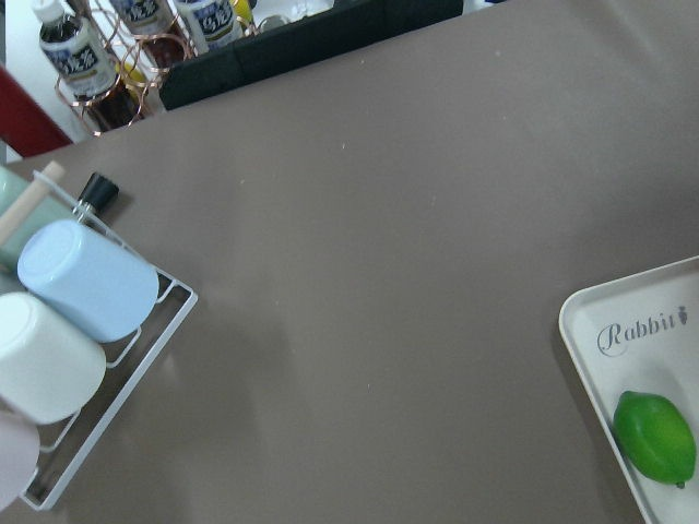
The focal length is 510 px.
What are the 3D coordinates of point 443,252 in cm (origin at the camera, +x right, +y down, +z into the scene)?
(9.3, -1.2, 50.6)

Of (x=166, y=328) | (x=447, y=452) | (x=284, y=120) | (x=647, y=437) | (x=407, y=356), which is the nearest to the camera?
(x=647, y=437)

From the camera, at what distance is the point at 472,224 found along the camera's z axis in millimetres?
515

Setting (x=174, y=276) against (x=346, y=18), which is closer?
(x=174, y=276)

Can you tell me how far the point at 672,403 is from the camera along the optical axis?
0.425 m

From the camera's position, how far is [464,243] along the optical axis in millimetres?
507

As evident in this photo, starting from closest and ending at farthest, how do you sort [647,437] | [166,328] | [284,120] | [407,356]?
1. [647,437]
2. [407,356]
3. [166,328]
4. [284,120]

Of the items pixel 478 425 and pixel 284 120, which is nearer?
pixel 478 425

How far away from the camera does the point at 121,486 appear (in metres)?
0.449

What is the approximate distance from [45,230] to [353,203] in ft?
0.936

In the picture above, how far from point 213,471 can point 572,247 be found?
39.3 cm

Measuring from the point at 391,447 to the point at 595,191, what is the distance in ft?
1.063

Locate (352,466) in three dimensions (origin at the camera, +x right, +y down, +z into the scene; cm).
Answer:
(0.2, 17.2, 43.4)

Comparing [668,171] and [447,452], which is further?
[668,171]

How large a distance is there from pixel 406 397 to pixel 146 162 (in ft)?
1.319

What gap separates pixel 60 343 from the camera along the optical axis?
372mm

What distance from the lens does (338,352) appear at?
0.477m

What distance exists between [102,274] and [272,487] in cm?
22.5

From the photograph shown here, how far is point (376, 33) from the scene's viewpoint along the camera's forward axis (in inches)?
24.95

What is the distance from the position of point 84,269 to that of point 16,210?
6.3 cm

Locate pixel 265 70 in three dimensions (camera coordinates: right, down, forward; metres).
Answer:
(-0.103, -0.239, 0.624)

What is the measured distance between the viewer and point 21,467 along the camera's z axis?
372mm

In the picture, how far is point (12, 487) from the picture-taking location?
0.369m
